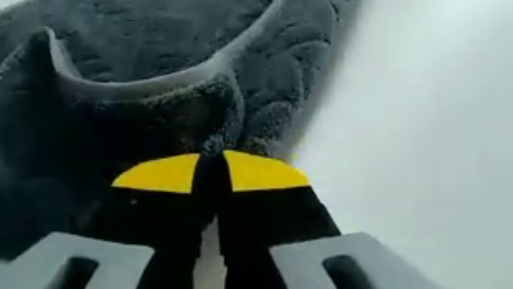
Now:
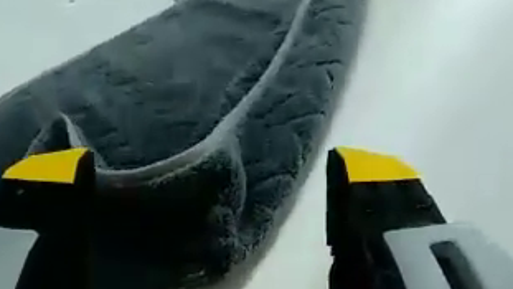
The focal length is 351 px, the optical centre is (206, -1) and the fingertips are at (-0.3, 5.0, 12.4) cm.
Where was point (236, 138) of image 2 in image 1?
[233, 72]
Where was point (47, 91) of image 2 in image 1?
[29, 16]
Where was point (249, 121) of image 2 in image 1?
[248, 55]
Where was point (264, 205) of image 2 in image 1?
[257, 137]
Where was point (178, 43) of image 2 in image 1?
out of view
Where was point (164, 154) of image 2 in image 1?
[155, 74]
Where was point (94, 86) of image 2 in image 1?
[81, 15]
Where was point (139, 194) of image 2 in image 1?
[128, 112]
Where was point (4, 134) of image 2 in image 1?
out of view
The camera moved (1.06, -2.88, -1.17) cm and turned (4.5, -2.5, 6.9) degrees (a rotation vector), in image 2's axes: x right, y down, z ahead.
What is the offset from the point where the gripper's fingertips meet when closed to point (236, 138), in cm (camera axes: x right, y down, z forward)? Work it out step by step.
In image 1: (233, 72)
Lens distortion: too large to triangulate
Estimated depth ≈ 17.2 cm
Right of the camera ≈ 1.5 cm
Down from the camera ≈ 7.2 cm
From the fingertips = (right, down, depth) − fingertips = (1.5, 7.2, 17.2) − (-0.3, 5.0, 12.4) = (1.8, 2.2, 4.8) cm
Between the fingers? no
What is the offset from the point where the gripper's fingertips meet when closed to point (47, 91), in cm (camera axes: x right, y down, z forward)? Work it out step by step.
In image 1: (29, 16)
Lens distortion: too large to triangulate
Estimated depth ≈ 27.4 cm
Right of the camera ≈ -13.8 cm
Down from the camera ≈ 7.9 cm
From the fingertips = (right, down, depth) − fingertips = (-13.8, 7.9, 27.4) − (-0.3, 5.0, 12.4) = (-13.5, 2.9, 15.0) cm
Between the fingers? no
